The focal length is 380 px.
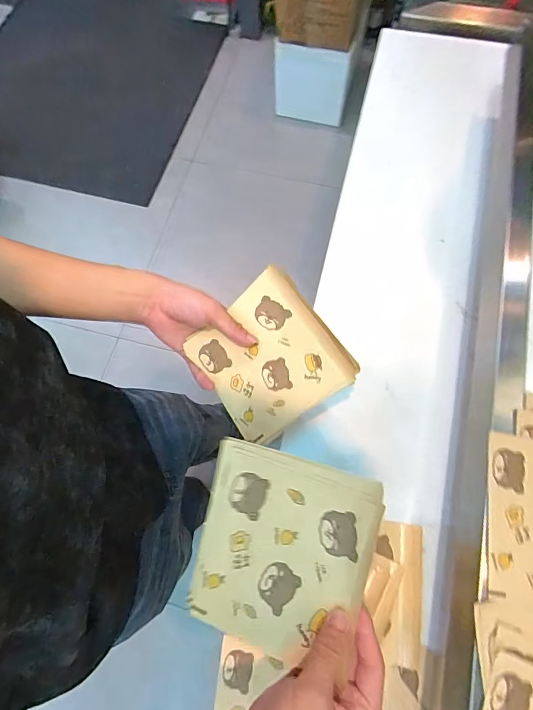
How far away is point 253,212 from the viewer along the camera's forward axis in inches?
68.81

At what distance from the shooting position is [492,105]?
71.0 cm

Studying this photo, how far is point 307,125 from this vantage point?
5.995 feet

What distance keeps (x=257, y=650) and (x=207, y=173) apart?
70.21 inches

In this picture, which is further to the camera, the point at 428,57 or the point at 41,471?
the point at 428,57

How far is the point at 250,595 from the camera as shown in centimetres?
31.9

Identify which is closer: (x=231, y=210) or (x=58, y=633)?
(x=58, y=633)

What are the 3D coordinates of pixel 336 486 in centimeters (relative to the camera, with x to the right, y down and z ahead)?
(5.7, 10.8, 31.5)

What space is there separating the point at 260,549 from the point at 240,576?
0.03m

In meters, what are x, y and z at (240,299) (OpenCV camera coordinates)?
(-0.029, -0.062, 0.428)

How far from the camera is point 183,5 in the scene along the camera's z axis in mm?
2027

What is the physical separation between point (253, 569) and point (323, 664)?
0.272ft

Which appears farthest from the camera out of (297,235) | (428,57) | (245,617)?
(297,235)

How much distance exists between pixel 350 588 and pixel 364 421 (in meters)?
0.23

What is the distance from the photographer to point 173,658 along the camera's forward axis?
1.03m

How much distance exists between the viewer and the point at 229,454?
345mm

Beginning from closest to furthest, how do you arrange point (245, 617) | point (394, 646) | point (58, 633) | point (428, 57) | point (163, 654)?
1. point (58, 633)
2. point (245, 617)
3. point (394, 646)
4. point (428, 57)
5. point (163, 654)

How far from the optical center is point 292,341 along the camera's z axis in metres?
0.42

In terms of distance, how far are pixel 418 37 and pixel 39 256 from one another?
0.88 m

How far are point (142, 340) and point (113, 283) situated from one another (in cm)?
108.9

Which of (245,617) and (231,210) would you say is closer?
(245,617)

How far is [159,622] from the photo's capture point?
1086 millimetres

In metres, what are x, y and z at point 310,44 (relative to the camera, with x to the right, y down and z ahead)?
(0.177, -1.249, 1.538)
